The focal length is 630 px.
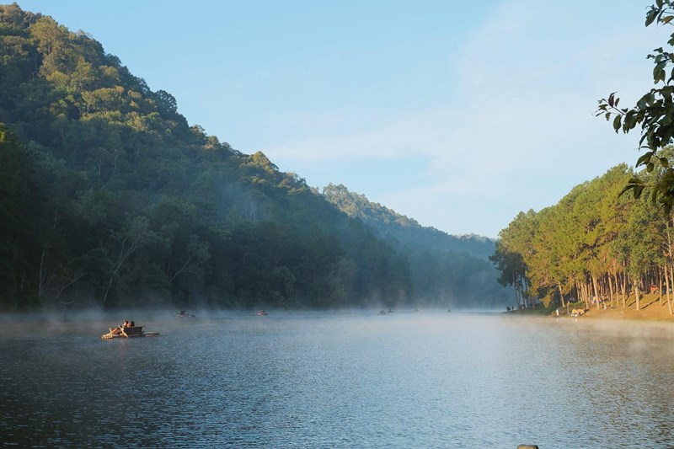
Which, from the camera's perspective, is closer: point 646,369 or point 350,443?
point 350,443

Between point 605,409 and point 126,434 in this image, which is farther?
point 605,409

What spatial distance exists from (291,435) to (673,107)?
17.1m

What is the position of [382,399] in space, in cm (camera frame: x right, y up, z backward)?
(212, -823, -2980)

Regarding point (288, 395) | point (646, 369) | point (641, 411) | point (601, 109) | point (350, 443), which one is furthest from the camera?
point (646, 369)

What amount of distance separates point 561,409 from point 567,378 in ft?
32.8

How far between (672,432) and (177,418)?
59.8 feet

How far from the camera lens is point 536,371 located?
39.7 meters

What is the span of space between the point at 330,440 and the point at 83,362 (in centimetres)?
2727

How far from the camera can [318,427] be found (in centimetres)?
2375

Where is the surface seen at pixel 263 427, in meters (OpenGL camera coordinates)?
(-2.75, -7.56, -23.62)

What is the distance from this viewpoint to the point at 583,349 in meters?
53.7

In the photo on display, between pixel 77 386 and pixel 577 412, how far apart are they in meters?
24.1

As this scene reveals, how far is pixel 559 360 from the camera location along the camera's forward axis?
4566 centimetres

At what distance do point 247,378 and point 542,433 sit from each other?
757 inches

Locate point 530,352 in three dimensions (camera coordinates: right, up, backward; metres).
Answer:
(16.00, -10.60, -52.50)

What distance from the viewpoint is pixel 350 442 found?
2125 cm

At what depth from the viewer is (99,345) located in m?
56.5

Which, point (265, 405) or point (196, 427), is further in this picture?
point (265, 405)

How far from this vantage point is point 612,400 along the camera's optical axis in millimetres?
28719

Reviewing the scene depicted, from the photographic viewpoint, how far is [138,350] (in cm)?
5384

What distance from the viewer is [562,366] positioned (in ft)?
138

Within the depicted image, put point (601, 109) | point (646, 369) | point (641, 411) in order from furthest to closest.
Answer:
point (646, 369)
point (641, 411)
point (601, 109)
